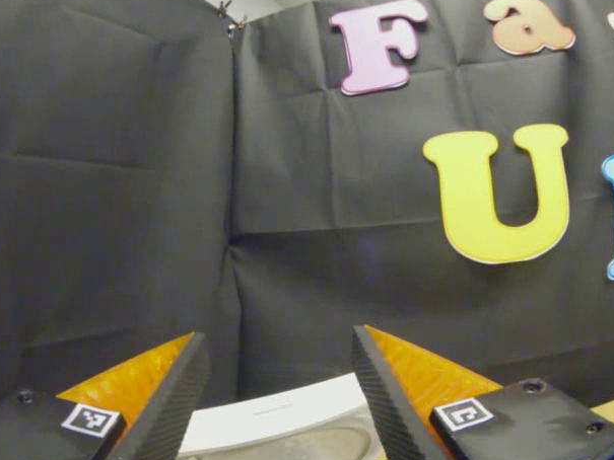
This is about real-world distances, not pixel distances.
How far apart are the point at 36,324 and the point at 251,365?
57.4 centimetres

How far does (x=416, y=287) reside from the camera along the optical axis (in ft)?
2.228

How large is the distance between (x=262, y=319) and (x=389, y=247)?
15.46 inches

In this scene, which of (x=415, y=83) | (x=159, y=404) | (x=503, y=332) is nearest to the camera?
(x=159, y=404)

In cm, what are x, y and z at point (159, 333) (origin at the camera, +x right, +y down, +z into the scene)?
(-33.1, 28.5, 66.3)

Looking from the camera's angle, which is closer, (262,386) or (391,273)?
(391,273)

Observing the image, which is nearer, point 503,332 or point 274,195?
point 503,332

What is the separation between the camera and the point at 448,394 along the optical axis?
0.305ft

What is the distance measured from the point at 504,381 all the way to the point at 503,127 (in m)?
0.664

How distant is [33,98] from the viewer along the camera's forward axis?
0.412 meters

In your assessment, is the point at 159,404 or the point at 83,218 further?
the point at 83,218

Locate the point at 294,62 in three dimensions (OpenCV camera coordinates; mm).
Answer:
(-30, -593, 887)

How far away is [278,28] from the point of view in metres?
0.934

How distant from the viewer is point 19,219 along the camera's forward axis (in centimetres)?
41.0

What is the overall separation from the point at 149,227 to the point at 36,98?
0.415 meters

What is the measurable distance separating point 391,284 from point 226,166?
584 mm

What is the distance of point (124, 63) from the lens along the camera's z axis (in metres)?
0.599

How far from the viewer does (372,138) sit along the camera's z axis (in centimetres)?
75.4

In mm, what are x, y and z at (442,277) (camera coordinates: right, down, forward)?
(295, 123, 657)

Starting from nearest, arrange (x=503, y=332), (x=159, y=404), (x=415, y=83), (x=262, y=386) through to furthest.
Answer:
1. (x=159, y=404)
2. (x=503, y=332)
3. (x=415, y=83)
4. (x=262, y=386)

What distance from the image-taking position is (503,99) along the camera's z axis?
2.009ft

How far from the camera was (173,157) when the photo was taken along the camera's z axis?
0.739 m

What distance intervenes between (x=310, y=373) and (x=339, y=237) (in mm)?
404
